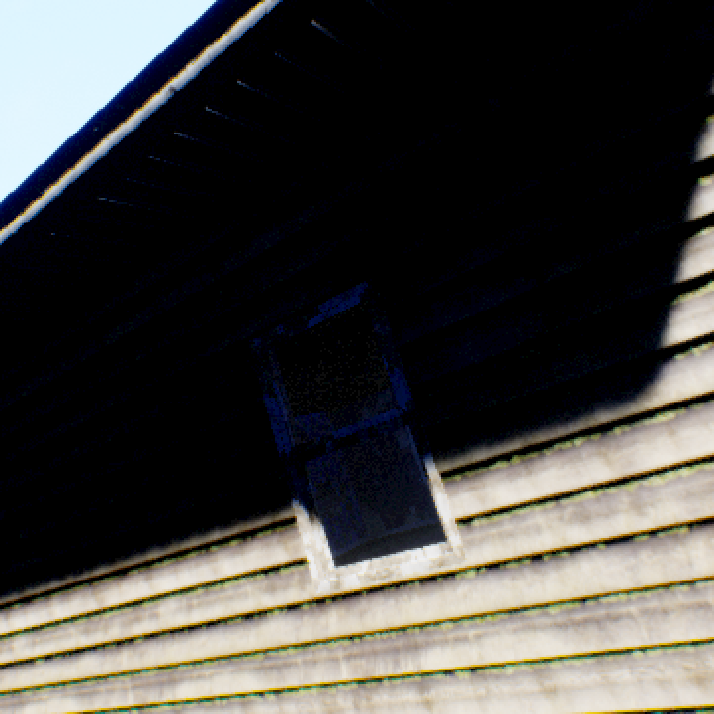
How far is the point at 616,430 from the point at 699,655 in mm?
963

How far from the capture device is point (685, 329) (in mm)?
2755

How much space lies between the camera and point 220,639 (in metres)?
4.40

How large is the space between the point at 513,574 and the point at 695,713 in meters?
0.88

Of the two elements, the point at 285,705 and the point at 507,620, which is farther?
the point at 285,705

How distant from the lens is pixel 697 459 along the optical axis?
9.06ft

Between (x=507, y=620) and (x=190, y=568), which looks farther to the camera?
(x=190, y=568)

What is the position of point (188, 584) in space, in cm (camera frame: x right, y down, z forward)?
(-116, 154, 456)

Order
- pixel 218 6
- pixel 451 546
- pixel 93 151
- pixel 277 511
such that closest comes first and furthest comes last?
pixel 218 6 < pixel 93 151 < pixel 451 546 < pixel 277 511

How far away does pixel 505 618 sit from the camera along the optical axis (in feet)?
10.8

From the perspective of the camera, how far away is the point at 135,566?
4.88 metres

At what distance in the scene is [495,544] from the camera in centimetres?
329

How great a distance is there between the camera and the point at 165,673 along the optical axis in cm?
471

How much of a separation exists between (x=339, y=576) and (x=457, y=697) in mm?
888

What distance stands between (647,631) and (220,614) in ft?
8.79

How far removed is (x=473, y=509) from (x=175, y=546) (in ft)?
7.70

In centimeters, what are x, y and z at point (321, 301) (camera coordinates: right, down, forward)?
(-22, -35, 385)

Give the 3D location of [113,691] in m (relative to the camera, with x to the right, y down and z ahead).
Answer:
(-1.83, 2.48, 5.05)

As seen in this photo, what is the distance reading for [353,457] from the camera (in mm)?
15932

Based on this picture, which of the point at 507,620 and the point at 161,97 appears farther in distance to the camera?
the point at 507,620

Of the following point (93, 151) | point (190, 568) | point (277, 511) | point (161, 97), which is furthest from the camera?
point (190, 568)

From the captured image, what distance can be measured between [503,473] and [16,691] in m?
5.03

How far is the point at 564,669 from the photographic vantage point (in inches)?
123
